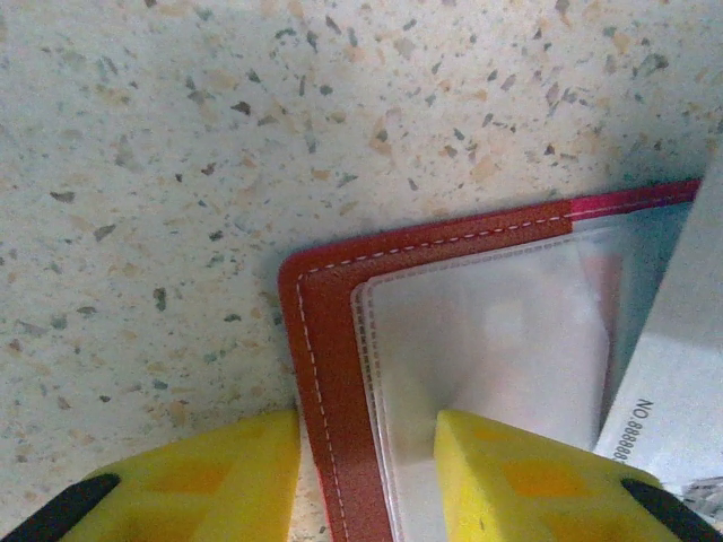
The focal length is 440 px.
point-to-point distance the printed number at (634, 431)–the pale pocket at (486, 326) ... 4.8 centimetres
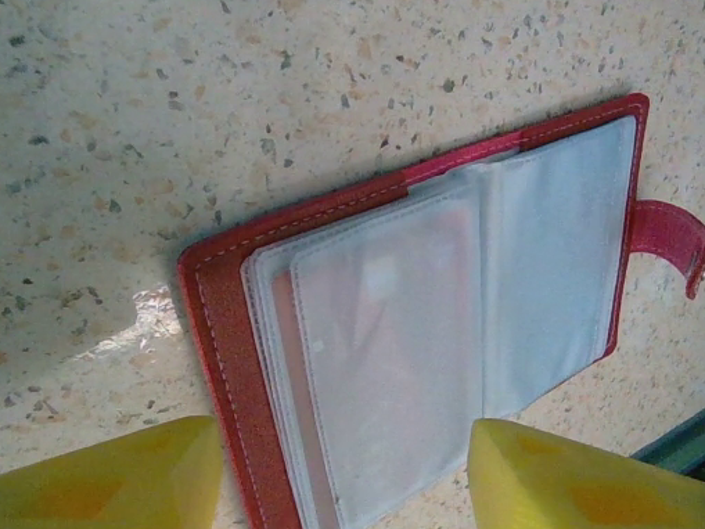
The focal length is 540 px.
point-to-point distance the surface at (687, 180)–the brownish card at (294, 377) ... 18.7 centimetres
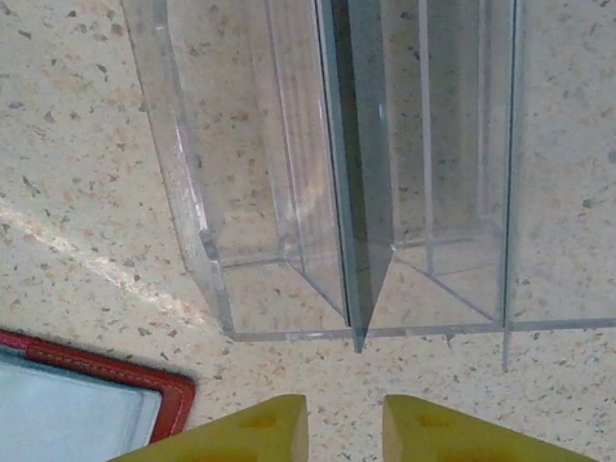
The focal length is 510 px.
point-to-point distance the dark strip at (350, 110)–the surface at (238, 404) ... 11.7 centimetres
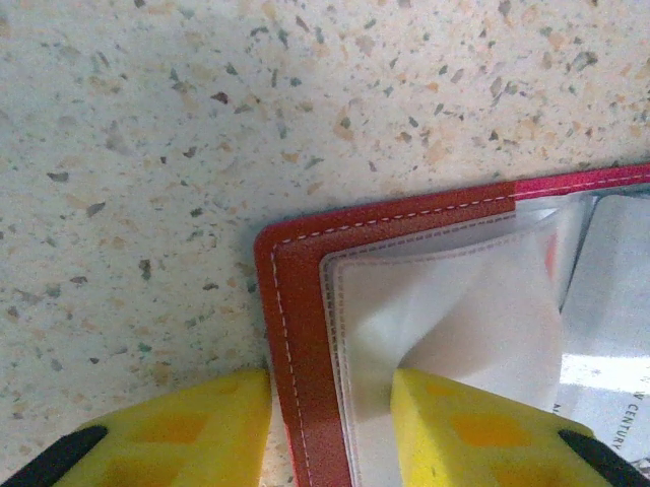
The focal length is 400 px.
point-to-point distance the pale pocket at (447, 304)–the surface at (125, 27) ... 8.0 centimetres
